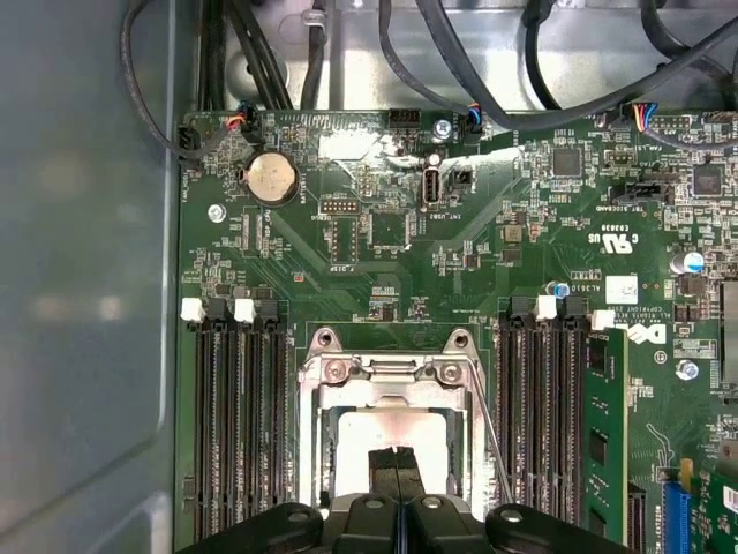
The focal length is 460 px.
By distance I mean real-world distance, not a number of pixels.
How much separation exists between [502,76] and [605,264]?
0.09m

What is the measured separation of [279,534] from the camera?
95 mm

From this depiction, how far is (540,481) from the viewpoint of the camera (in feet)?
0.60

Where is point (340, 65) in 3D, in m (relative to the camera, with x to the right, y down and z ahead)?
(-0.012, -0.099, 0.208)

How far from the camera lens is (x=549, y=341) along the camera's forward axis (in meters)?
0.18

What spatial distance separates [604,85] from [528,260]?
9.0 centimetres

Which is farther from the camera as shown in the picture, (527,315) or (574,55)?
(574,55)

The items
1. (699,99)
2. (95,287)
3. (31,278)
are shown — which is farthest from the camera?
(699,99)

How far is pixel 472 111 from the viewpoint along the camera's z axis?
0.553ft

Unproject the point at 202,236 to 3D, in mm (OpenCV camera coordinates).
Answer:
(-69, -19, 192)

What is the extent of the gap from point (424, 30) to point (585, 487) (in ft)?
0.67

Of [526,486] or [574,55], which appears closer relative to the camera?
[526,486]

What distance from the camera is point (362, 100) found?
206 millimetres

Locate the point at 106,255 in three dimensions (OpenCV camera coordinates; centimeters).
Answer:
(-8.4, -0.8, 14.6)

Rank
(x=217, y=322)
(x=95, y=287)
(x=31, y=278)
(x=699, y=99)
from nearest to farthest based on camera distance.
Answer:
(x=31, y=278), (x=95, y=287), (x=217, y=322), (x=699, y=99)

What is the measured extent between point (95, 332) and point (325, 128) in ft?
0.38

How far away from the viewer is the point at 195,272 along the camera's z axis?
19.2 centimetres

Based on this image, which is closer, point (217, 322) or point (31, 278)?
point (31, 278)

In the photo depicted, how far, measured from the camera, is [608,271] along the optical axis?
0.19m

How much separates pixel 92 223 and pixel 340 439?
0.12m

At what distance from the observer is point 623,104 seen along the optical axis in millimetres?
178

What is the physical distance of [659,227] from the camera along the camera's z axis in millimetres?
188

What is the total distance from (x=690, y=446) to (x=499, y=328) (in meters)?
0.09
